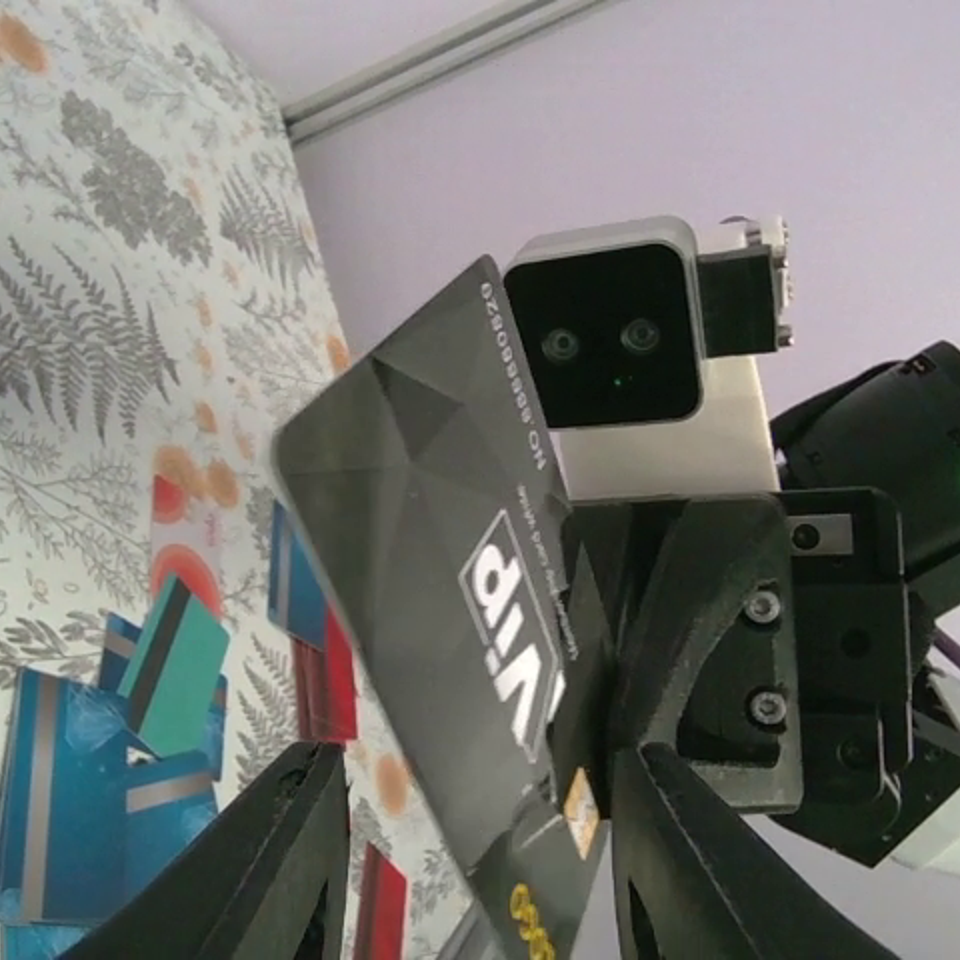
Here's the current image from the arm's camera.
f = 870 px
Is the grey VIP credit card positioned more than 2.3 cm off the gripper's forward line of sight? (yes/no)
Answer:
Yes.
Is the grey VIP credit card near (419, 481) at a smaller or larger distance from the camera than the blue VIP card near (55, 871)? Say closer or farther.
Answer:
Closer.
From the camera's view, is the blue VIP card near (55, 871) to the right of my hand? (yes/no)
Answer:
No.
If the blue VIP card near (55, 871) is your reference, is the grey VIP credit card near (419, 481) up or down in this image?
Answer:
Up.
